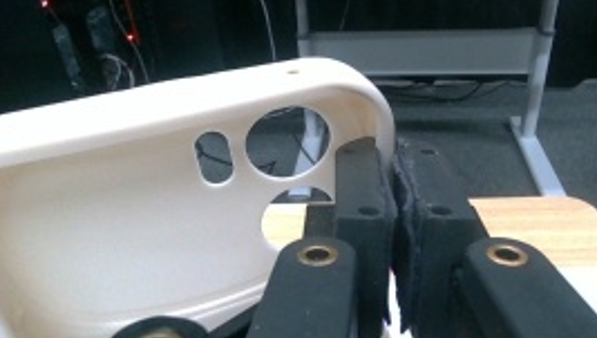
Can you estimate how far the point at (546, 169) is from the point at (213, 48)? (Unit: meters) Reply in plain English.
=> Straight-line distance, the point at (213, 48) to the point at (546, 169): 1.13 metres.
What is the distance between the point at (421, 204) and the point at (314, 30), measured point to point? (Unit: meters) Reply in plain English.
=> The Euclidean distance from the point at (421, 204) to the point at (314, 30) measures 1.59 metres.
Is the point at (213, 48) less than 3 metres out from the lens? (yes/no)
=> Yes.
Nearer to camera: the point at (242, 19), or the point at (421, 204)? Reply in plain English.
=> When the point at (242, 19) and the point at (421, 204) are compared by distance to the camera, the closer is the point at (421, 204).
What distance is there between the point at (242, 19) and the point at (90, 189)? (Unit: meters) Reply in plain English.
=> The real-world distance between the point at (242, 19) and the point at (90, 189) is approximately 1.63 metres.
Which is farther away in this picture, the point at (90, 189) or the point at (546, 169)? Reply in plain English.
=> Comparing how far the point at (90, 189) and the point at (546, 169) are from the camera, the farther is the point at (546, 169).
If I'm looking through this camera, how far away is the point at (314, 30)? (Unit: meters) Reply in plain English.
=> From the viewpoint of this photo, the point at (314, 30) is 1.60 metres away.
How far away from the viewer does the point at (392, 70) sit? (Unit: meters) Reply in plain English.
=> Measured from the camera, the point at (392, 70) is 1.65 metres away.
